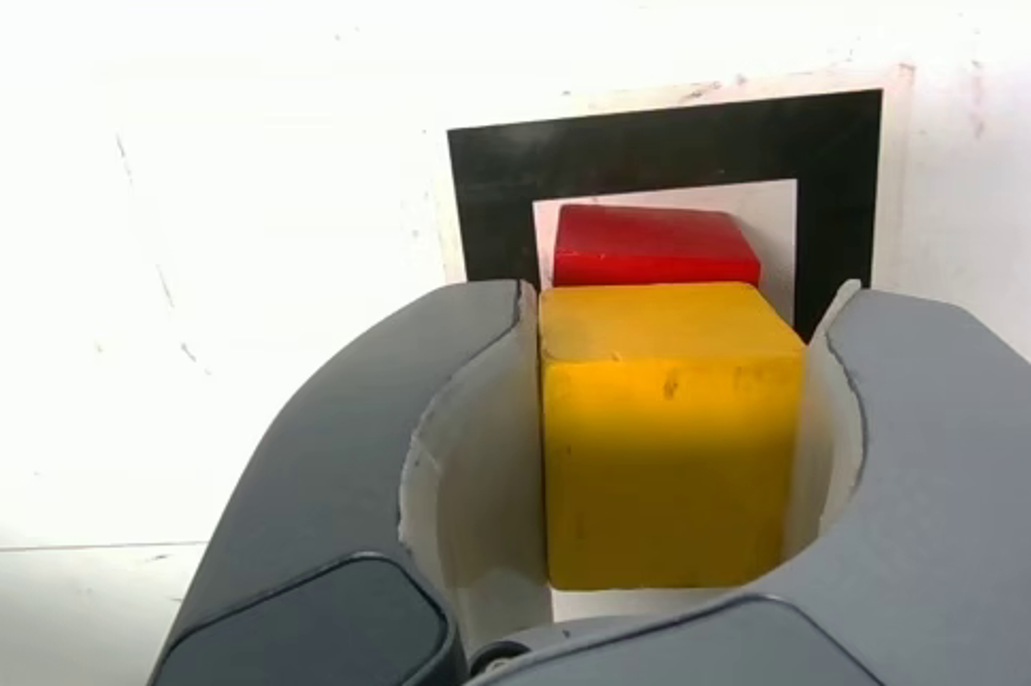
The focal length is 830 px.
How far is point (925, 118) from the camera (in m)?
0.183
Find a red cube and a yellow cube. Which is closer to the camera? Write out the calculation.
Red cube: pixel (657, 246), depth ≈ 16.6 cm
Yellow cube: pixel (667, 429), depth ≈ 11.8 cm
Depths: 11.8 < 16.6
Answer: yellow cube
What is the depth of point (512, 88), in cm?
18.7
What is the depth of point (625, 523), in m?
0.122
